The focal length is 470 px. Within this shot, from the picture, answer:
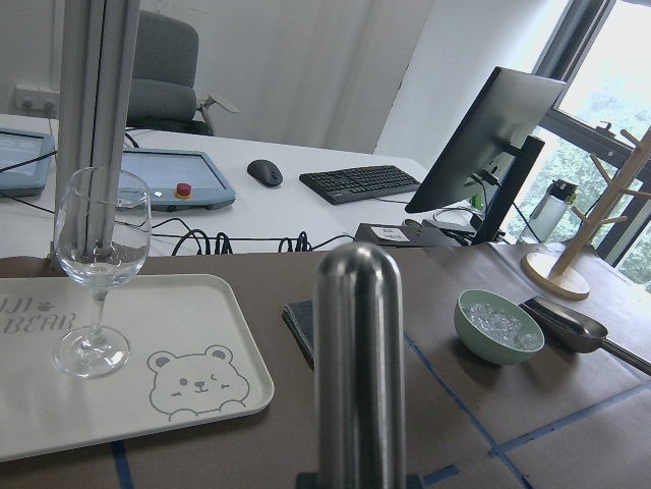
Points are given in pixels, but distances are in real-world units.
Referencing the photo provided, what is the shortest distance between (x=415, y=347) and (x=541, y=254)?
583mm

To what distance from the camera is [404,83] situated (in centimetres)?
223.6

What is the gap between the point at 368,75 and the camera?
92.92 inches

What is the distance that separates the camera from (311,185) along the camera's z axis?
4.181ft

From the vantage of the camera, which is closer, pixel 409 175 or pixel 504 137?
pixel 504 137

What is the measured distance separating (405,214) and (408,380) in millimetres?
779

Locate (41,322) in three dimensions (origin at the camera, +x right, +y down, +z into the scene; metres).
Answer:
(-0.300, 0.079, 0.498)

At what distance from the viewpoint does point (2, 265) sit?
54.5 cm

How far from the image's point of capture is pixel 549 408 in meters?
0.652

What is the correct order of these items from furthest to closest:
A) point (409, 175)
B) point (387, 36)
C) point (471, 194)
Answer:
point (387, 36), point (409, 175), point (471, 194)

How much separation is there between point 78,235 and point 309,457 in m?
0.297

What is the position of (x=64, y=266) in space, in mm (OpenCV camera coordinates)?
(-223, 16, 404)

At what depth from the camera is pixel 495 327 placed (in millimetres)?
711

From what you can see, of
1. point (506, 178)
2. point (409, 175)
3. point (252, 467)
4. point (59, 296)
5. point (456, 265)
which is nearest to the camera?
point (252, 467)

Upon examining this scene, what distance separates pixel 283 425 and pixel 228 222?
0.576 m

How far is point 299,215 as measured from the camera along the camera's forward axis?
1121 mm

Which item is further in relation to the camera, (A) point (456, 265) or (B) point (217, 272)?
(A) point (456, 265)

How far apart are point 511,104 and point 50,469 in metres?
0.949

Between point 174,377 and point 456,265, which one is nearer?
point 174,377

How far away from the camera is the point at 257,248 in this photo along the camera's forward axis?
94.2 cm

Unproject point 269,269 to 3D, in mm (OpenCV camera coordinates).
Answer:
(-86, 33, 716)

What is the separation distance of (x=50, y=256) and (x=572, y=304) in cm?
91.7

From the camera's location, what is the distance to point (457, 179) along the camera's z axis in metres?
1.032
